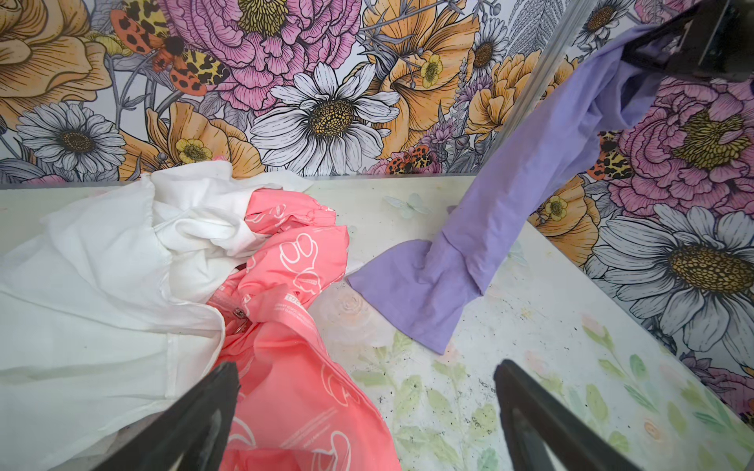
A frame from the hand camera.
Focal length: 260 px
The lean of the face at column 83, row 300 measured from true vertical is 52°.
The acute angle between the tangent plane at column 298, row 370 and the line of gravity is 63°.
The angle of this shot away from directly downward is 49°.
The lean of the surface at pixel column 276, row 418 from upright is 81°.
